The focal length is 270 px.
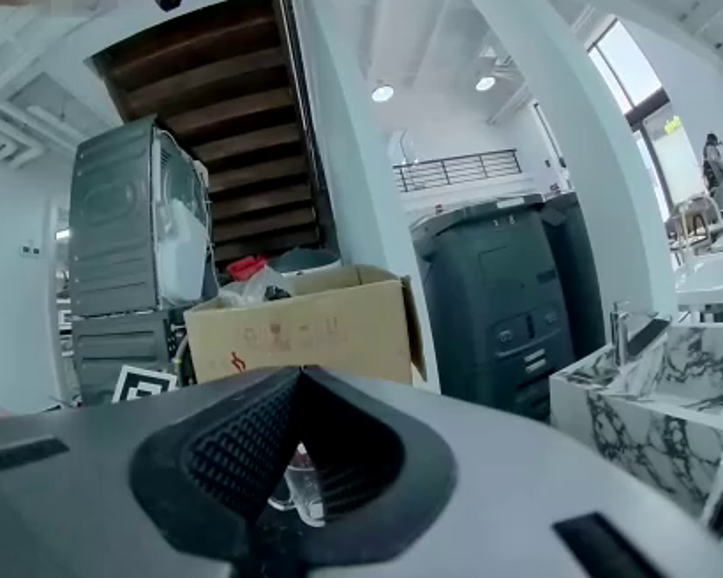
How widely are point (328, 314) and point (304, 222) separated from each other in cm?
195.4

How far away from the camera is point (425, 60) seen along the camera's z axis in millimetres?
4598

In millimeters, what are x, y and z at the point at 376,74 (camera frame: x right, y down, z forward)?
(543, -4799, 4910)

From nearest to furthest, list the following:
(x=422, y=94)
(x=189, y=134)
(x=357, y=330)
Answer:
(x=357, y=330) < (x=189, y=134) < (x=422, y=94)

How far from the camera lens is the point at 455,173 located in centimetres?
605.4

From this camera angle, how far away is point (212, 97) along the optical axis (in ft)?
4.328

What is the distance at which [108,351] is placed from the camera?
759mm

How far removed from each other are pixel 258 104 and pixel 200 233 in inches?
41.75

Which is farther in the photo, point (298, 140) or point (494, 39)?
point (494, 39)

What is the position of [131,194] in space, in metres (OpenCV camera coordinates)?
(-0.903, -0.344, 0.761)

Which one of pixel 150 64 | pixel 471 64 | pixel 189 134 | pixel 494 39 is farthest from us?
pixel 471 64

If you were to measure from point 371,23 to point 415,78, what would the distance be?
2005 mm

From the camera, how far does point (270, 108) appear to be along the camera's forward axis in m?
1.451

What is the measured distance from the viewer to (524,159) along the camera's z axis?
6.145 metres

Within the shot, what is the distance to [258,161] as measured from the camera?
1.850 m

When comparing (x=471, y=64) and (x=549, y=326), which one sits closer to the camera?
(x=549, y=326)

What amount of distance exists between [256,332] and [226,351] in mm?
91

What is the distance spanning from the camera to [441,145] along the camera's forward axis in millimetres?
5893

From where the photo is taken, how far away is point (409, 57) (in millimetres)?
4548

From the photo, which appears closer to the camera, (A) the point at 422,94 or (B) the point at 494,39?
(B) the point at 494,39

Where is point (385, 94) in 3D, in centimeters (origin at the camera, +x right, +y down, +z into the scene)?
(72.8, -444.6, 520.9)

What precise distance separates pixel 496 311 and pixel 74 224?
1.764 meters

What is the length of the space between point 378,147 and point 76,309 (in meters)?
1.371
